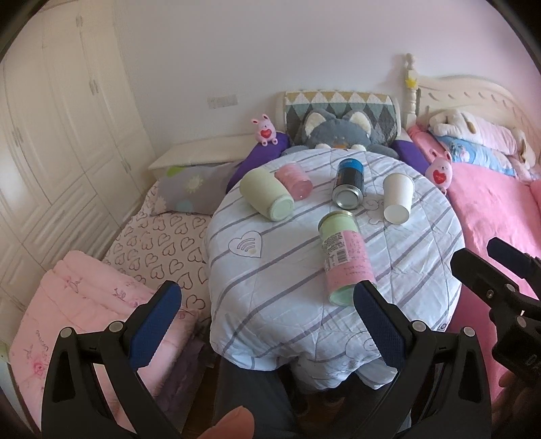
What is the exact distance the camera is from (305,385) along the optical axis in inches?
15.11

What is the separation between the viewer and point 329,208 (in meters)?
0.412

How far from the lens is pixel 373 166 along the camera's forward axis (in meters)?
0.498

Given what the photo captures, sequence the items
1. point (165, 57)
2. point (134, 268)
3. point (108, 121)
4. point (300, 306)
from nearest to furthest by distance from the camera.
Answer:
point (300, 306) → point (134, 268) → point (165, 57) → point (108, 121)

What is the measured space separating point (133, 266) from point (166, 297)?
1.139 m

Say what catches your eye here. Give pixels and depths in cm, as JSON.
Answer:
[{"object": "grey cat plush", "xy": [338, 132], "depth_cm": 94.6}, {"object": "pink cup", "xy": [293, 181], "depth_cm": 42.1}, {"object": "pink-and-green labelled tin", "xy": [345, 257], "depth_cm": 25.2}, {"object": "heart-print mattress", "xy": [162, 250], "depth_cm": 102.4}, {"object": "pale green cup", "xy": [265, 194], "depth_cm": 38.8}, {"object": "striped cloth", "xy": [271, 270], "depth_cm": 32.8}]

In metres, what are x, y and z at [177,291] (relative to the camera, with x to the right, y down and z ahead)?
(-0.049, 0.038, 0.102)

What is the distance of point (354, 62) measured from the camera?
89.8 cm

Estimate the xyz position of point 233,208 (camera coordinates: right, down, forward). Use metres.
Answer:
(-0.072, -0.031, 0.460)

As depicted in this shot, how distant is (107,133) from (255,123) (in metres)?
1.378

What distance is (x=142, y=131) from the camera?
167.1 centimetres

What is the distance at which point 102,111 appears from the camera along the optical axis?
3.891 feet

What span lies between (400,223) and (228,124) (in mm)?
1485

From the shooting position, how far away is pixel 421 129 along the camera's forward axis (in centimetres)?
97.0

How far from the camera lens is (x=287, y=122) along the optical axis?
3.709 feet

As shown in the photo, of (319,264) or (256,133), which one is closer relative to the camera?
(319,264)

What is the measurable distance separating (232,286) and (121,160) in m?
1.862
